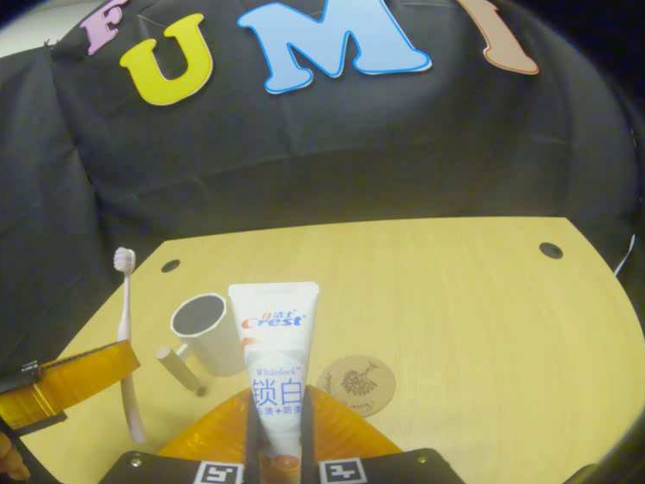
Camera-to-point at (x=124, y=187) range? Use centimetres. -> 85.6 centimetres.
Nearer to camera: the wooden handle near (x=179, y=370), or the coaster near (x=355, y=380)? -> The wooden handle.
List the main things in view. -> Toothpaste tube, mug, toothbrush, coaster, table, dark cloth, letters, orange gripper fingers
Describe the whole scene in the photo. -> A gripper with orange fingers holds a white tube of Crest toothpaste over a light wooden table. A white mug and a round coaster sit on the table, and a toothbrush is held upright at the left by another orange gripper finger. Behind the table is a dark cloth with large colorful letters on it.
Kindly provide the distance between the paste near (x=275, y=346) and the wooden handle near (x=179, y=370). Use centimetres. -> 23.6 centimetres.
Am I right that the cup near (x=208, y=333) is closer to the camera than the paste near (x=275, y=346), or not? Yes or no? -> No.
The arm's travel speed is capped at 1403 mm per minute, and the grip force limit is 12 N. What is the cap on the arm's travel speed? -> The arm's travel speed is capped at 1403 mm per minute.
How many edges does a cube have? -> Twelve edges
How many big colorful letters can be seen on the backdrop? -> Four letters
